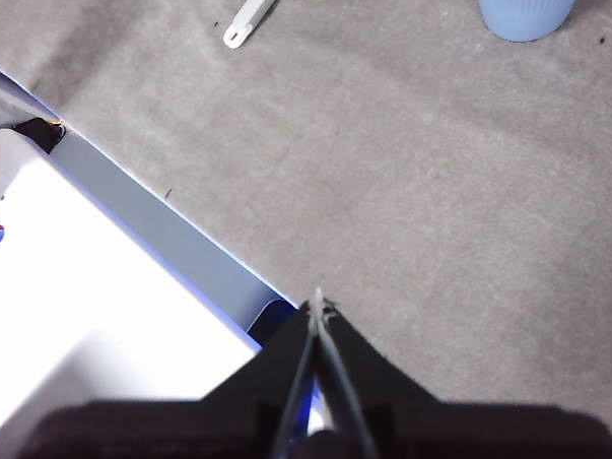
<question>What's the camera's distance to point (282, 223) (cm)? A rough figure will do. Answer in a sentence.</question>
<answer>Point (282, 223) sits 34cm from the camera.</answer>
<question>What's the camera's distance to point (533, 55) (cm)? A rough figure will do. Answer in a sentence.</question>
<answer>Point (533, 55) sits 30cm from the camera.</answer>
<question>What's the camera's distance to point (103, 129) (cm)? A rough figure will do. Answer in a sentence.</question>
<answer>Point (103, 129) sits 43cm from the camera.</answer>
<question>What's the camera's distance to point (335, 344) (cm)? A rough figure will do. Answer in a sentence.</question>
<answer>Point (335, 344) sits 10cm from the camera.</answer>
